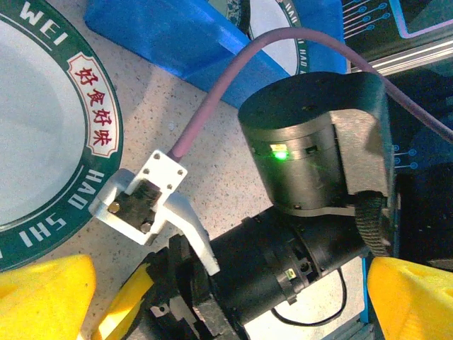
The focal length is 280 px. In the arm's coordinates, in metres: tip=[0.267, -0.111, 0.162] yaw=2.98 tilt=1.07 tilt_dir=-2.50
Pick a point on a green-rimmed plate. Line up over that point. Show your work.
Green-rimmed plate: pixel (42, 142)
Going straight down, the gripper lands at: (58, 247)
Offset right in the image ≈ -0.020 m
Offset up in the image ≈ 0.070 m
Image right, in the arm's axes = (cos(yaw), sin(yaw)) = (cos(2.98), sin(2.98)) = (-0.987, 0.161)
Image up, in the arm's axes = (-sin(yaw), cos(yaw)) = (-0.161, -0.987)
Move = offset right × image right + offset up × image up = -0.020 × (-0.987, 0.161) + 0.070 × (-0.161, -0.987) = (0.008, -0.072) m
Target = tip + move = (0.267, -0.111) + (0.008, -0.072) = (0.275, -0.183) m
Distance to move = √(0.008² + (-0.072)²) = 0.072 m
Lined up before moving (within 0.02 m)? 0.072 ≥ 0.02, so no
